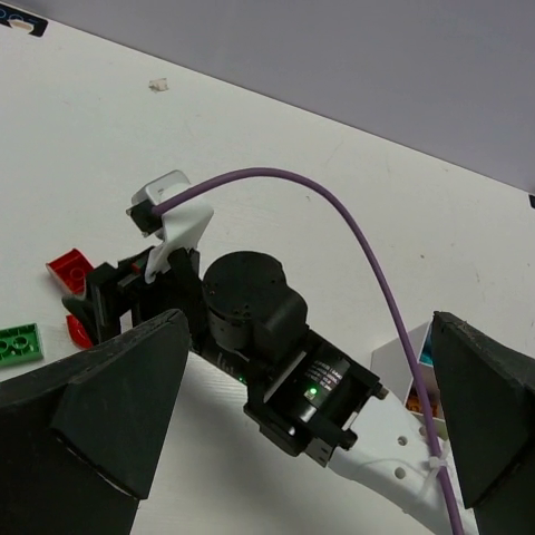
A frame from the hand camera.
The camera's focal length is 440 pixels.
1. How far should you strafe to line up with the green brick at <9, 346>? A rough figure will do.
12 inches left, roughly.
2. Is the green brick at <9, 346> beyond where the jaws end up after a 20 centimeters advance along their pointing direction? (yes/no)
No.
